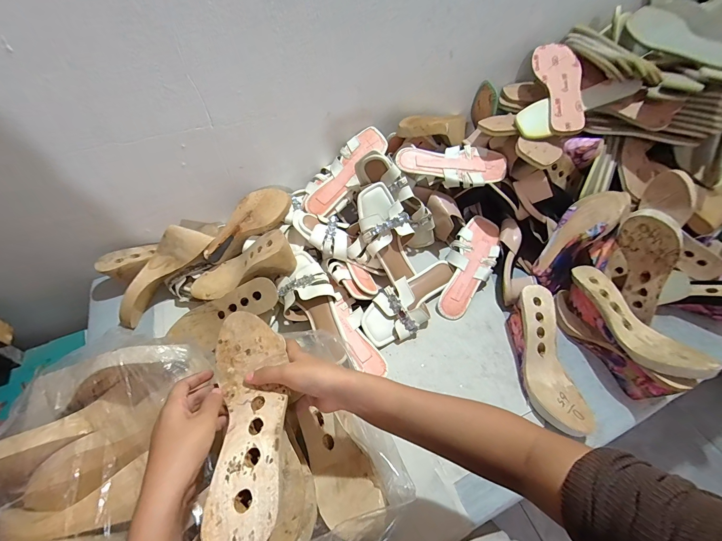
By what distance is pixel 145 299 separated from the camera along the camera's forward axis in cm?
63.5

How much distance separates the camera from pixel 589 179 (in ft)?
2.189

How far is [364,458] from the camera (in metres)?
0.389

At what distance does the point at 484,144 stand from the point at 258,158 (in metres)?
0.497

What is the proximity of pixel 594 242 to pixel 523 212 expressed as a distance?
14.5 cm

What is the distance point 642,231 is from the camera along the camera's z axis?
55.6cm

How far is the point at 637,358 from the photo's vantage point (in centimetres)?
50.4

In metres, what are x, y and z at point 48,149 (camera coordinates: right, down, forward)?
(-0.496, -0.192, 0.501)

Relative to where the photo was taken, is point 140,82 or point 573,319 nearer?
point 140,82

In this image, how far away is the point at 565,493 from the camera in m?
0.250

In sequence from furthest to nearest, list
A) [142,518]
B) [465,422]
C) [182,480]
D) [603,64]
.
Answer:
[603,64] → [465,422] → [182,480] → [142,518]

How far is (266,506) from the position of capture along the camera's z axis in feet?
0.861

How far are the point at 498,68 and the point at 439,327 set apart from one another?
607mm

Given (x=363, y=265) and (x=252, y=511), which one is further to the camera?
(x=363, y=265)

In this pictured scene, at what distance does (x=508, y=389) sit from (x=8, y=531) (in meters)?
0.668

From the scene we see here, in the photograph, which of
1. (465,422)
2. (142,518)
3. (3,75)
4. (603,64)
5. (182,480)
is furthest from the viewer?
(603,64)

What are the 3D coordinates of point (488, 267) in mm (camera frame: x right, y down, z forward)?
(267, -5, 659)

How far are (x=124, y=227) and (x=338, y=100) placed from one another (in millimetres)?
506

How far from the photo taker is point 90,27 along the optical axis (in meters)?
0.422

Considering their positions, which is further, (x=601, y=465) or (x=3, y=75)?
(x=3, y=75)

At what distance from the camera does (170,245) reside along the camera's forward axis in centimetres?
61.4

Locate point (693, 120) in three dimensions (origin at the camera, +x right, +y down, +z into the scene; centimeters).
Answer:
(66.1, -29.8, 62.6)

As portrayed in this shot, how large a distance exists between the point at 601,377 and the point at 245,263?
2.289ft
